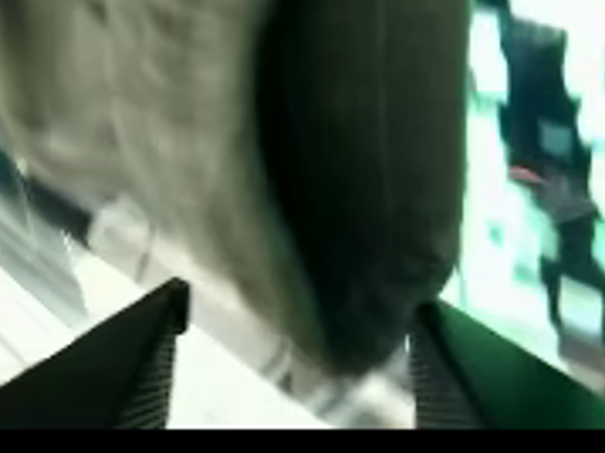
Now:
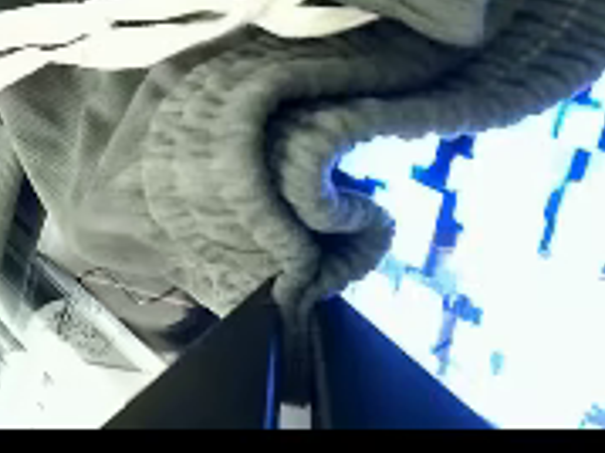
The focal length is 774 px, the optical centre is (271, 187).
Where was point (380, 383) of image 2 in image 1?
on the gripper
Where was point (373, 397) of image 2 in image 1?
on the gripper
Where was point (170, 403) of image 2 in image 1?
on the gripper
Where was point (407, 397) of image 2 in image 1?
on the gripper
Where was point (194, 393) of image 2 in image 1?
on the gripper
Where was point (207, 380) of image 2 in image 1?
on the gripper
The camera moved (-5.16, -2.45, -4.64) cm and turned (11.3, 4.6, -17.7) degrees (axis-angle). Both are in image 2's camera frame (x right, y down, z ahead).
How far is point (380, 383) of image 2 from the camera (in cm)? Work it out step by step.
Match in image 1: it moves with the camera, so can't triangulate
Depth by eye: about 11.5 cm
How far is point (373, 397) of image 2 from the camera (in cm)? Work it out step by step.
Match in image 1: it moves with the camera, so can't triangulate
Depth by eye: about 11.1 cm
